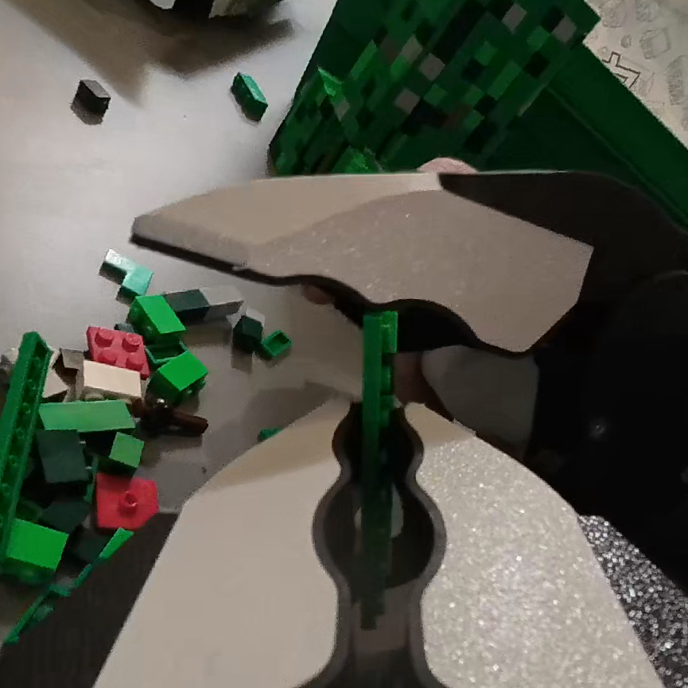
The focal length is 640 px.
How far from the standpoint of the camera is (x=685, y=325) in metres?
0.15

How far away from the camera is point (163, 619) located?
0.244ft

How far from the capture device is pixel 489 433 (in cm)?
17.7

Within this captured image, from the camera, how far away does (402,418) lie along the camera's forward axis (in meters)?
0.12

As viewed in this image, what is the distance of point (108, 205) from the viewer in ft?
0.84

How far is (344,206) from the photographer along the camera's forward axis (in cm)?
12.0

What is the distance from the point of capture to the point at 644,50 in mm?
481

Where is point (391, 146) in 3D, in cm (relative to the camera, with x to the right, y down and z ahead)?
(2.3, -8.6, 31.1)

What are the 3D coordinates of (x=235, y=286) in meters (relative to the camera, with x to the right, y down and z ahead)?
(-0.043, -0.020, 0.270)

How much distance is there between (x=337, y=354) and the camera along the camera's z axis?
27.7cm

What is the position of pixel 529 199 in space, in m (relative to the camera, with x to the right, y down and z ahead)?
(0.038, -0.028, 0.133)

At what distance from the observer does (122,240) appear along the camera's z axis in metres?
0.25
